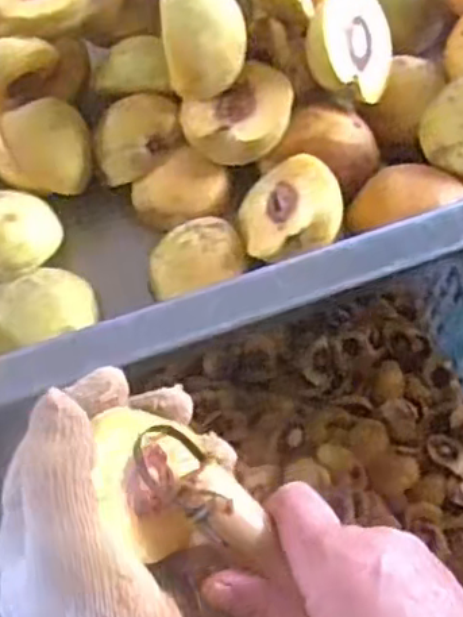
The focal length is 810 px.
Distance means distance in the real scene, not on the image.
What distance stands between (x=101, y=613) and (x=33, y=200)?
255 millimetres

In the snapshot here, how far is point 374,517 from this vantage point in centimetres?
59.2

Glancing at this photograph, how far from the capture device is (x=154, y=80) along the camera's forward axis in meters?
0.453

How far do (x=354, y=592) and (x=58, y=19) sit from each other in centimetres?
34.3

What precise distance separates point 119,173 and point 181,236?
5.2cm

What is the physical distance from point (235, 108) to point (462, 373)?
342mm

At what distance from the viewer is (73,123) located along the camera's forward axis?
449mm

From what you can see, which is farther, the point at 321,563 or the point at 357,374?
the point at 357,374

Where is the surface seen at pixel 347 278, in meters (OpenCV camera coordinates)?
(0.058, -0.015, 0.401)

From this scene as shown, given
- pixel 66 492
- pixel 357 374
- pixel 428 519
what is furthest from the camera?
pixel 357 374

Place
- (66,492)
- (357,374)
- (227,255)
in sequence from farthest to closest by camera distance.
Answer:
1. (357,374)
2. (227,255)
3. (66,492)

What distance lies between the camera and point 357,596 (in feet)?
0.858

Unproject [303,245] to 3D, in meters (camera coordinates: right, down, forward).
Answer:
(0.037, -0.033, 0.421)

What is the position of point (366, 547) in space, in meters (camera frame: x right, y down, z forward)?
(0.047, 0.083, 0.273)

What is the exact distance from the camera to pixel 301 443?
0.632 meters

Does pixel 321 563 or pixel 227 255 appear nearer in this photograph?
pixel 321 563

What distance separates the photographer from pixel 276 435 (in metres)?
0.653

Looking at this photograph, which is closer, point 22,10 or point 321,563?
point 321,563

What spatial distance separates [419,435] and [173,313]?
333 millimetres

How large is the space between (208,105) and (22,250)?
12.6cm

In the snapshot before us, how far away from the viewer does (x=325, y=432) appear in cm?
63.9

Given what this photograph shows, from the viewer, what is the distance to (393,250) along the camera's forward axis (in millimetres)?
398

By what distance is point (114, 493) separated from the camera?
284 mm
